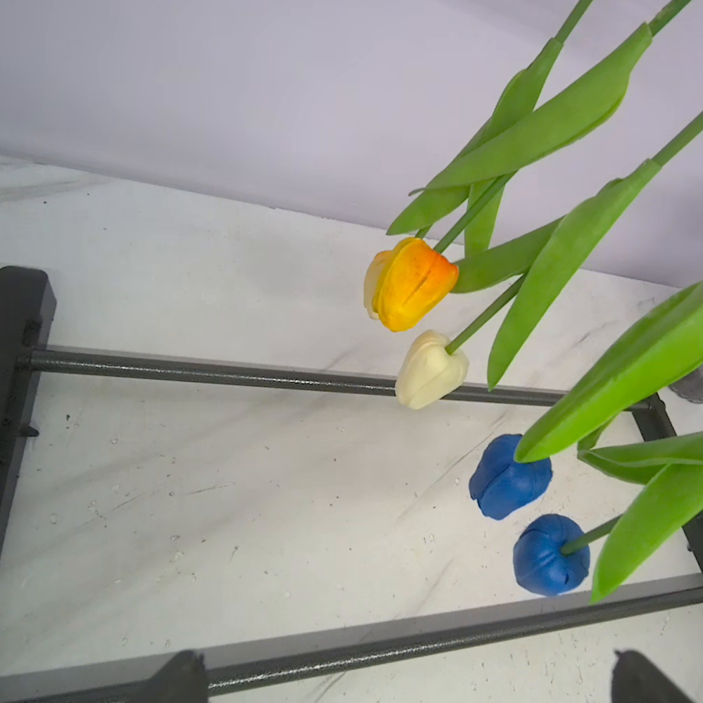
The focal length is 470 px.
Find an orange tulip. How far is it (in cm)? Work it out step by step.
Pixel: (412, 283)
Opposite edges: (377, 319), (431, 248)
Span in the image = sqrt((431 - 377)^2 + (319 - 248)^2) = 89 px
True span: about 3.9 cm
Distance from the camera = focal length * true span / span in the image = 470 * 3.9 / 89 = 20.6 cm
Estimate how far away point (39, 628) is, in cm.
24.6
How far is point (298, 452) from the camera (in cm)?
35.1
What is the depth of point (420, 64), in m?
0.41
